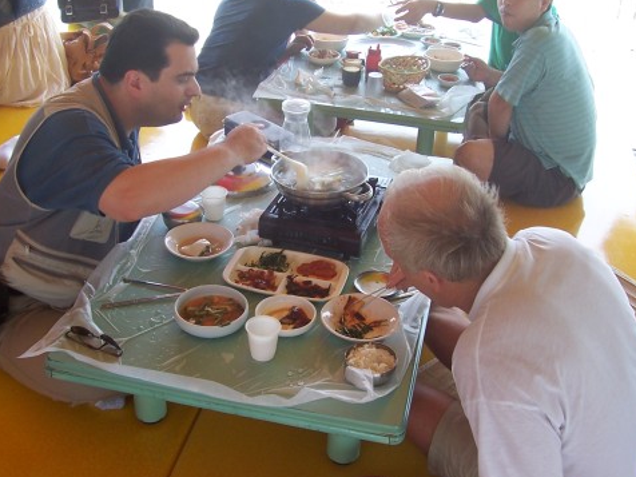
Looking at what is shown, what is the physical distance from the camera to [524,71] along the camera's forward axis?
11.5 ft

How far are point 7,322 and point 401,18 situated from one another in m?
3.49

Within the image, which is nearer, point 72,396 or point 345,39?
point 72,396

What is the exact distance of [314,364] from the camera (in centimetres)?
201

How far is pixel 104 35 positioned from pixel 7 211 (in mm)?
3678

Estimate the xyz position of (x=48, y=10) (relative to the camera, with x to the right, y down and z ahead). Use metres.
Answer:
(-2.06, -1.75, 5.15)

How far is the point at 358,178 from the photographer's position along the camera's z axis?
2667 mm

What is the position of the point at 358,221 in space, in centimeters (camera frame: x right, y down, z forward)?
(15, -6, 244)

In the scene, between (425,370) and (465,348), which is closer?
(465,348)

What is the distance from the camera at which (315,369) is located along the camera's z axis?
1.99 meters

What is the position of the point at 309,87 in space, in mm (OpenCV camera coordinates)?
(-51, -909, 4001)

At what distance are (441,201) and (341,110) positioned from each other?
2.28m

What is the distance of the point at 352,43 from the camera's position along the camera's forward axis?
4.77 m

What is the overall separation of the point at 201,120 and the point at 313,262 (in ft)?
8.18

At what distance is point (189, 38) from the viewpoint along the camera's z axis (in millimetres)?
2473

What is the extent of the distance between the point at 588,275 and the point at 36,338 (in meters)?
1.93

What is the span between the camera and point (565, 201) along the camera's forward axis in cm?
392

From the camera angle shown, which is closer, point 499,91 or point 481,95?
point 499,91

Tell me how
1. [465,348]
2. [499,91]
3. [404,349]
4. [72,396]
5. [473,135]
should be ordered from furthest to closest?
[473,135] → [499,91] → [72,396] → [404,349] → [465,348]

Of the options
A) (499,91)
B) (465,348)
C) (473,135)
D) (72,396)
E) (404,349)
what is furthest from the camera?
(473,135)

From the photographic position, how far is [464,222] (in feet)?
5.37

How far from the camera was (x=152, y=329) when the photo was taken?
211 centimetres

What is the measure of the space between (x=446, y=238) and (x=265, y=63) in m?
3.16
